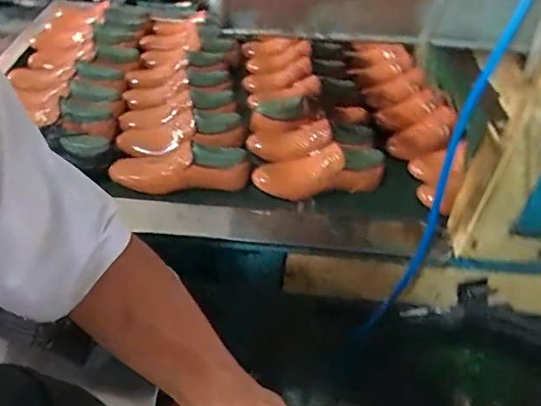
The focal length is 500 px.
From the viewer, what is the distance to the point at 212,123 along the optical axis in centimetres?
100.7

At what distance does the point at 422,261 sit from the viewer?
0.895 meters

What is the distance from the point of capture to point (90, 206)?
1.304 ft

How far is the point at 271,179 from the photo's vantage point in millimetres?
908

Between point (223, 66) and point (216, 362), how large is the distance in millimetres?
1004

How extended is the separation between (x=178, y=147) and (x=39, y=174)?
0.589 m

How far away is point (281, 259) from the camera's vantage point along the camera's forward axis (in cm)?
87.5

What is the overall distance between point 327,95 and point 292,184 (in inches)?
12.69

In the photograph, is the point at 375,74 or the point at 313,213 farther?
the point at 375,74

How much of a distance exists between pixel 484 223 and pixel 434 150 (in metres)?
0.242

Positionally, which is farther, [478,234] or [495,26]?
[478,234]

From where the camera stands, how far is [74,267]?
385 mm

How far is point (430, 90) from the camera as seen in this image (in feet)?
3.800

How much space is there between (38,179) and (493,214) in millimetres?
702

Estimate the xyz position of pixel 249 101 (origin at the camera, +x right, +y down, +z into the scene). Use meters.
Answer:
(-0.045, -0.220, 1.096)

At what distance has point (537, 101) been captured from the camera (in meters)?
0.668

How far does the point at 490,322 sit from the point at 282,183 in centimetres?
48.6

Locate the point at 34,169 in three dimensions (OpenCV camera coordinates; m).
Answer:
(-0.161, -0.023, 0.339)

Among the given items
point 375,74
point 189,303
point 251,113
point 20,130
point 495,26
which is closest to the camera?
point 20,130

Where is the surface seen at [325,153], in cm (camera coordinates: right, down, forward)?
(10.1, -9.1, 93.5)

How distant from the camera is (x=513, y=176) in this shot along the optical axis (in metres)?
0.781

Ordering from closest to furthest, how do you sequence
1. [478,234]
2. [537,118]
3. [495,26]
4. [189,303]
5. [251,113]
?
[189,303]
[495,26]
[537,118]
[478,234]
[251,113]

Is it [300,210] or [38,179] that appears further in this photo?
[300,210]
